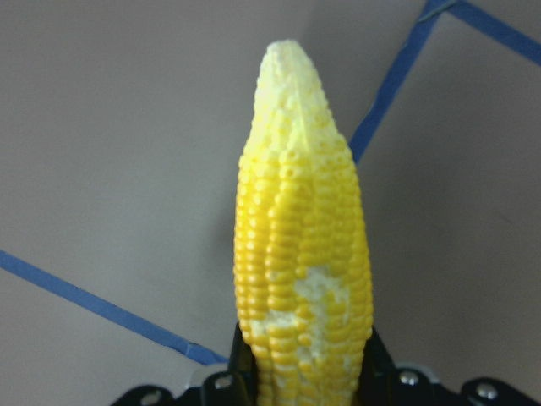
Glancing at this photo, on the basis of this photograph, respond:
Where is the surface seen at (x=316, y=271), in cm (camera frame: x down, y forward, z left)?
(2.0, 11.5, -1.3)

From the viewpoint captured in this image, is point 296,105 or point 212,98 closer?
point 296,105

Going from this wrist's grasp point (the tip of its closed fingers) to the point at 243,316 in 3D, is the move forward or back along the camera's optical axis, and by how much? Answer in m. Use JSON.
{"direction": "back", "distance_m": 0.034}

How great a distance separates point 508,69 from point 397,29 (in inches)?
2.60

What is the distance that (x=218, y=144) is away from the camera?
0.22m

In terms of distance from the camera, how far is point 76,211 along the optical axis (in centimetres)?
22.7

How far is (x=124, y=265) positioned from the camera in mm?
231

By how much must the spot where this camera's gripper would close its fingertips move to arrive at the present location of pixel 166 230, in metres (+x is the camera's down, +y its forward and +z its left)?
(-0.042, 0.068, 0.074)

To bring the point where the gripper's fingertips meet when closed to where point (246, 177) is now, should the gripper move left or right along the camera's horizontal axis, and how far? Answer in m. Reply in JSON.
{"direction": "left", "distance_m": 0.021}

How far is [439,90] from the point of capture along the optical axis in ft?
0.72

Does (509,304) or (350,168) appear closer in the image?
(350,168)

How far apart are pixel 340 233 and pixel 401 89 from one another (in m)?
0.14

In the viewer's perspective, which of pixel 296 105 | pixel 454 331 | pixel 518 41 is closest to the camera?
pixel 296 105

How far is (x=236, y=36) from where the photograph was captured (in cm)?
21.5

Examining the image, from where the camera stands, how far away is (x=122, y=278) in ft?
0.76

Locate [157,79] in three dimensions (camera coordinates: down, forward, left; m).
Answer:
(-0.069, 0.218, 0.064)

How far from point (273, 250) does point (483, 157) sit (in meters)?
0.17

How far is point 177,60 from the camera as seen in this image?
8.53 inches

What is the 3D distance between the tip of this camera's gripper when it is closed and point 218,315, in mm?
88

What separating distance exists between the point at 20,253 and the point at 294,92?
0.20 m

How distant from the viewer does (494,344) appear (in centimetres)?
23.7

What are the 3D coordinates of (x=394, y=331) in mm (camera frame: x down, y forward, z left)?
(76, 236, -73)

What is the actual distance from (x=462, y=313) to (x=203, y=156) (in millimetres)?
180

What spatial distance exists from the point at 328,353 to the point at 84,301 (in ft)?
0.57

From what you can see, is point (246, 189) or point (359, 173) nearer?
point (246, 189)

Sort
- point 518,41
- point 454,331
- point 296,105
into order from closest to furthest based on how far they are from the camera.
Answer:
point 296,105 → point 518,41 → point 454,331

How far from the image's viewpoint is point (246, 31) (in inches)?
8.46
